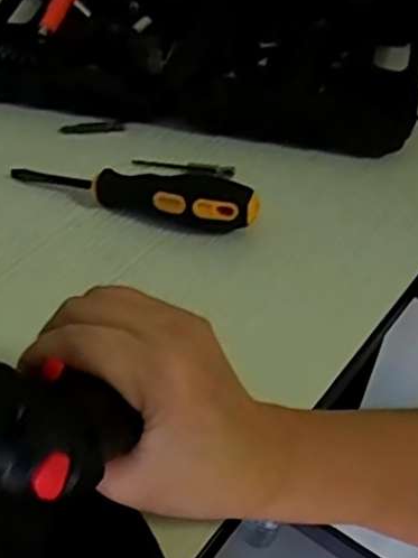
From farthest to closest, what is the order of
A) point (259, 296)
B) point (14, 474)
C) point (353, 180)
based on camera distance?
1. point (353, 180)
2. point (259, 296)
3. point (14, 474)

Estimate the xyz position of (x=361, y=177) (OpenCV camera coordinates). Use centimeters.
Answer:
(10.1, -6.6, 49.4)

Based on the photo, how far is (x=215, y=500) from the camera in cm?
27.6

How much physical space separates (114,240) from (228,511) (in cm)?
22.8

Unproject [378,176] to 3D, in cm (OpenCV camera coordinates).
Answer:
(11.3, -6.7, 49.6)

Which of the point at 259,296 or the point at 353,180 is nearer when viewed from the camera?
the point at 259,296

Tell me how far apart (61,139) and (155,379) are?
1.034 ft

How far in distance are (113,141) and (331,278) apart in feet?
0.635

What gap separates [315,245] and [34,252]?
179 mm

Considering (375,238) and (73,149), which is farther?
(73,149)

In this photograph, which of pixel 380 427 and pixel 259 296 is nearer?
pixel 380 427

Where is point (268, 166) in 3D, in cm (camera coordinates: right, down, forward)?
(3.9, -7.4, 49.6)

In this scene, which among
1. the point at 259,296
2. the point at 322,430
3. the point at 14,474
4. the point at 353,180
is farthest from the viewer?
the point at 353,180

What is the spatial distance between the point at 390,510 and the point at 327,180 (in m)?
0.242

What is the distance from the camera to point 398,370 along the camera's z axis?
2.209 feet

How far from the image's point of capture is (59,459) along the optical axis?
8.47 inches

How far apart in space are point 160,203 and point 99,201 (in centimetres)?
4.8

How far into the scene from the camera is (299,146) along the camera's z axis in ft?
1.708

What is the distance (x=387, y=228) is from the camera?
0.473m

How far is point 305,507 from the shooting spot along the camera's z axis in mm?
293

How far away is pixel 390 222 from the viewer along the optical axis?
47.5cm

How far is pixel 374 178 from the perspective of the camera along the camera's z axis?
0.494 metres

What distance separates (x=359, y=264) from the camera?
17.90 inches
